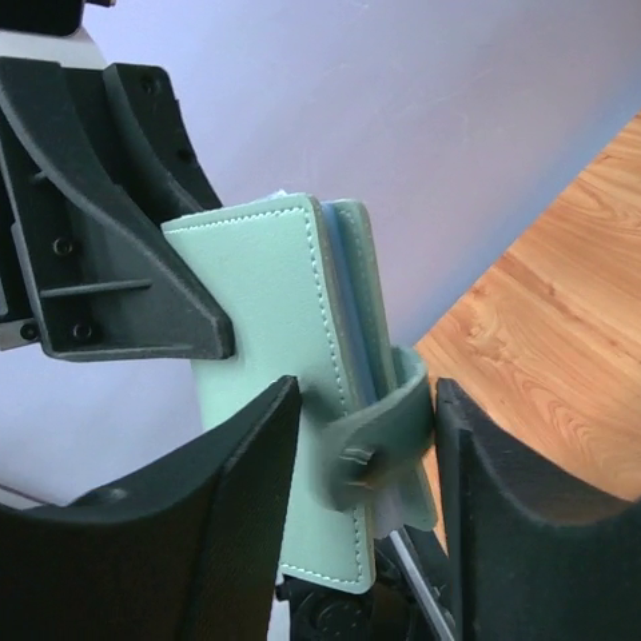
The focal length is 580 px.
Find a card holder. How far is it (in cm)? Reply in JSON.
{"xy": [281, 257], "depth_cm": 14.2}
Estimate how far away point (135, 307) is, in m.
0.18
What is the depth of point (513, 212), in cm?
74.0
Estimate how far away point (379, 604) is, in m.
0.46
